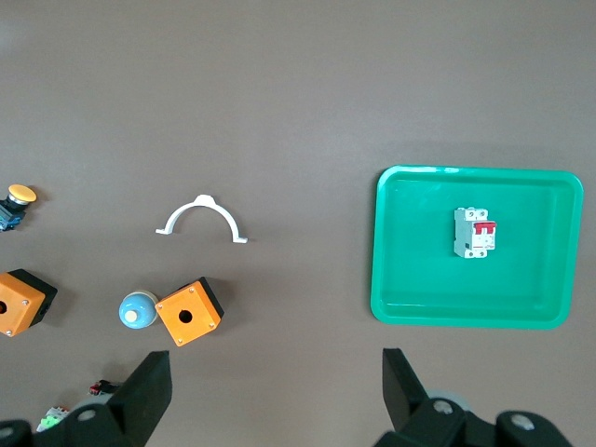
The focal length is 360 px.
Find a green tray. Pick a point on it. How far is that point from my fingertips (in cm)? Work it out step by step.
Where the fingertips would meet: at (276, 356), depth ≈ 16.4 cm
Green tray: at (520, 286), depth ≈ 62.2 cm
Ahead = object depth − fingertip depth = 62.2 − 16.4 = 45.8 cm
Right of the fingertips ≈ 39.3 cm
Down from the fingertips ≈ 4.7 cm
Straight-line distance = √(ahead² + right² + down²) = √(45.8² + 39.3² + 4.7²) = 60.5 cm
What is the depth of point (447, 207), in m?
0.61
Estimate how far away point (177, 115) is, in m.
0.60
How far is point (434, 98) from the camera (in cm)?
58.9
